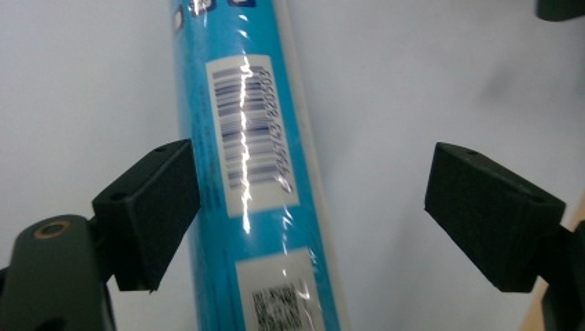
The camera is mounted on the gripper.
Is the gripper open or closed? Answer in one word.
Open
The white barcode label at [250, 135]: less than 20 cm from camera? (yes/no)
yes
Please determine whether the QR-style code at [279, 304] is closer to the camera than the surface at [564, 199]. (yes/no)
yes
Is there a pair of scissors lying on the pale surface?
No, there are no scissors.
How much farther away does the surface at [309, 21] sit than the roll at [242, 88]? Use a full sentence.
The front-to-back separation from the roll at [242, 88] back to the surface at [309, 21] is 7.5 cm.
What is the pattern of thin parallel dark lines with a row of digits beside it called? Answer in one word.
Barcode
